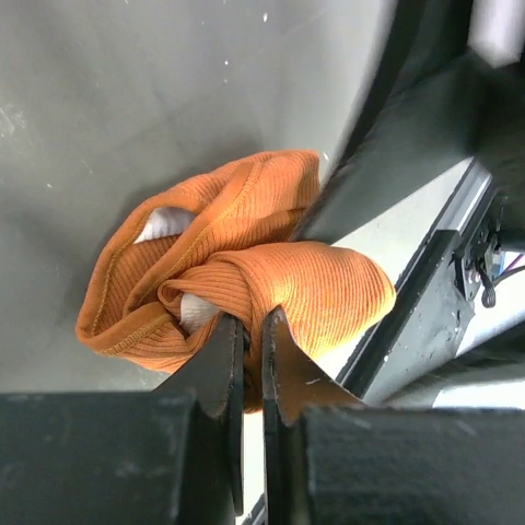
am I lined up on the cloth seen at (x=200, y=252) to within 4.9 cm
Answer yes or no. Yes
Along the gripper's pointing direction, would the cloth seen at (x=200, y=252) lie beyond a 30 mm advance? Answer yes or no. No
